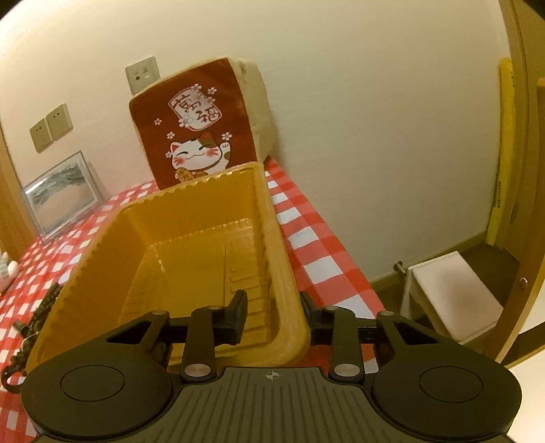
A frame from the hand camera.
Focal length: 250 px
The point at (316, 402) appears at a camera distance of 4.5 cm.
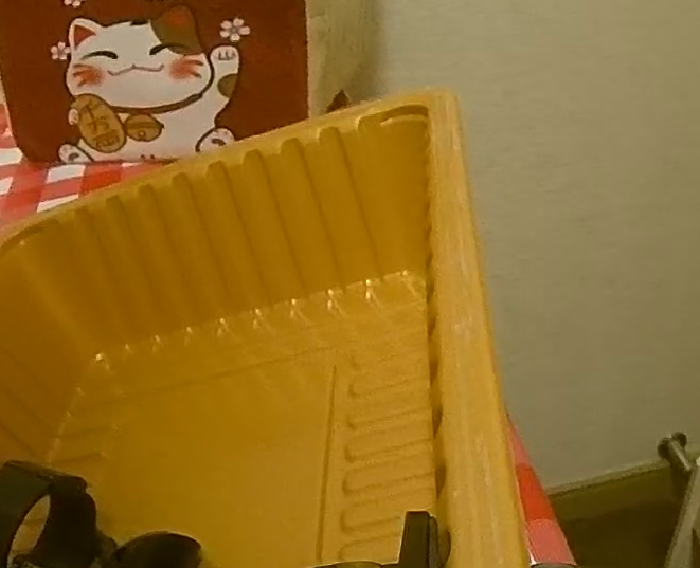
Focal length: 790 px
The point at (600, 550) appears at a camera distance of 110.6 cm.
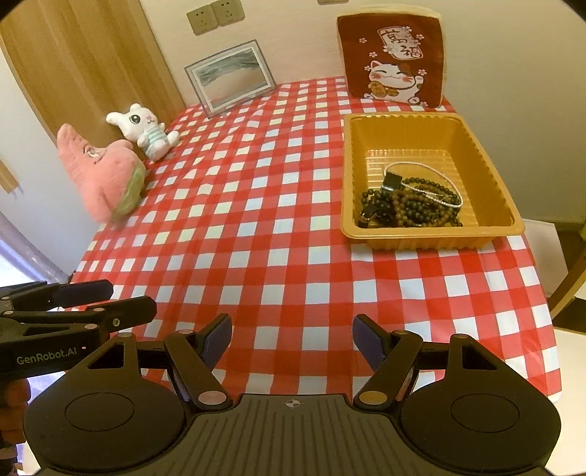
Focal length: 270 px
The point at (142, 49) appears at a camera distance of 55.2 cm.
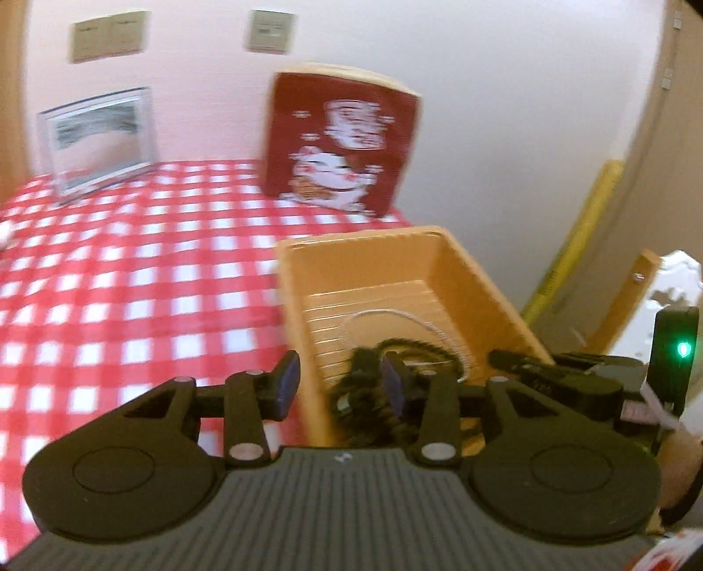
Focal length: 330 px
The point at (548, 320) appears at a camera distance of 144.6 cm.
